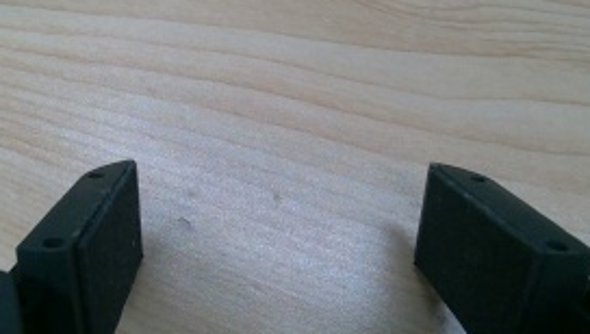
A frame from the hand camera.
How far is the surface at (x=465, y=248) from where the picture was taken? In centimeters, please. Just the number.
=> 9.5
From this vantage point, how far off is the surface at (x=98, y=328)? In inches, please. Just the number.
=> 3.0
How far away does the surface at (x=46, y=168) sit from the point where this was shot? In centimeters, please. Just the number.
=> 15.4
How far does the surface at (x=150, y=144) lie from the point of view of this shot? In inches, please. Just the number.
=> 6.3
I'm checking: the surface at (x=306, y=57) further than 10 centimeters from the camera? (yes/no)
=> yes
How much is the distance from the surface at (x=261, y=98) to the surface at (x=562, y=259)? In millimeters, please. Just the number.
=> 118
